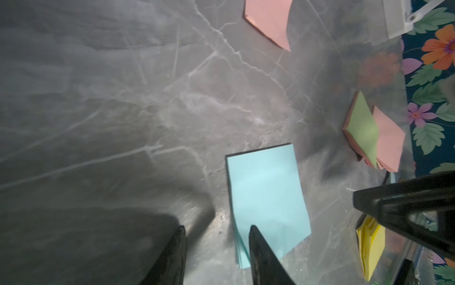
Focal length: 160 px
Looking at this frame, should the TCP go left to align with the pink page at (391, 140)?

no

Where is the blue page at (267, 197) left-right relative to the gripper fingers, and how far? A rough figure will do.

right by 4 cm

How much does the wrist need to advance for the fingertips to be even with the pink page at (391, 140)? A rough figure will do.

~18 cm

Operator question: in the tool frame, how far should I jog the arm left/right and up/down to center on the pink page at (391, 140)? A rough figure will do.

right by 30 cm, then down by 3 cm

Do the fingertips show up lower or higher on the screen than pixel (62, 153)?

lower

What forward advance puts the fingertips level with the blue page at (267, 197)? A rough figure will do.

~4 cm

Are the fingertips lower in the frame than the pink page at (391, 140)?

yes

